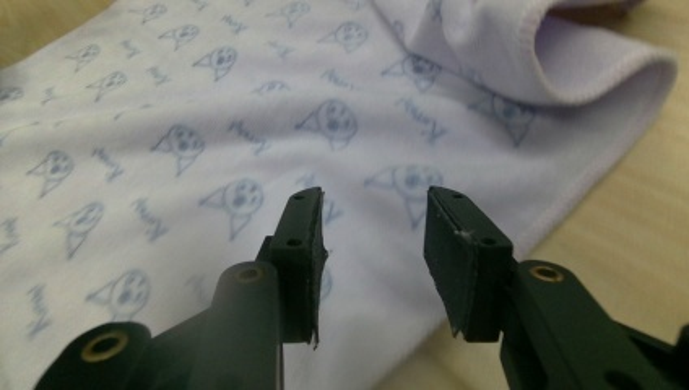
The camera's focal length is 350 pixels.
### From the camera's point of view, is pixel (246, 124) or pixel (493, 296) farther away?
Farther: pixel (246, 124)

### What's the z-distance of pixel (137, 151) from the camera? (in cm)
Estimated at 21.4 centimetres.

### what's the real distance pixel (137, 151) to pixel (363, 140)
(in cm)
It's about 13.8 centimetres.

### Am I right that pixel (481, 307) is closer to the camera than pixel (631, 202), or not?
Yes

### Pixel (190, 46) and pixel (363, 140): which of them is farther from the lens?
Pixel (190, 46) is further.

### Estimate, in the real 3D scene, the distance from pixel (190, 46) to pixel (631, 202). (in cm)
It's about 29.2 centimetres.

